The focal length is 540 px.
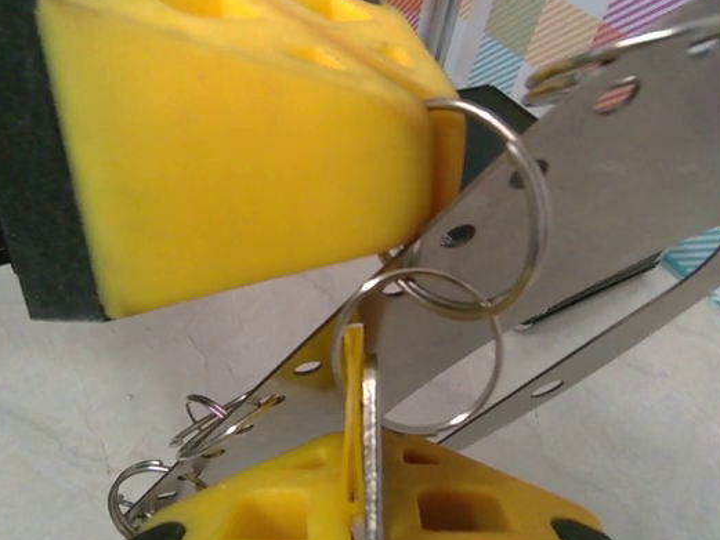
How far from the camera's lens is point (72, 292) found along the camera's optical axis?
6.8 cm

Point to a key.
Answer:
(366, 431)

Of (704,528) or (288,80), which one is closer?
(288,80)

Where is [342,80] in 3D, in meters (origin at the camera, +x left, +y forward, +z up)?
(0.002, 0.050, 0.018)

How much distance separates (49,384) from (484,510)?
1.292ft

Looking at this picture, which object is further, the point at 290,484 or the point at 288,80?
the point at 290,484

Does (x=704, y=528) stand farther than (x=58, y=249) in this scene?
Yes

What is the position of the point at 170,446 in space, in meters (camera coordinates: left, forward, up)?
(0.127, 0.364, -0.118)

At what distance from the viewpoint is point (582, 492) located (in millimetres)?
386

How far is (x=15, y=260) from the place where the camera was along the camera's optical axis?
8.0 cm

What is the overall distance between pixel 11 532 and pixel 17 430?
67 millimetres

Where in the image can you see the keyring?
[532,196]

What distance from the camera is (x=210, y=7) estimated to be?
2.41 inches

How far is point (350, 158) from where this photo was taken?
0.05m

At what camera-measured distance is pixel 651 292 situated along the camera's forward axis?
21.49 inches

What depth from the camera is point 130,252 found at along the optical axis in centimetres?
5.7

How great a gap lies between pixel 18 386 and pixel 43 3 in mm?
406

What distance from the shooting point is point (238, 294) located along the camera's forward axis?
465 mm

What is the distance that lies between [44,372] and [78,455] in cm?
7.4
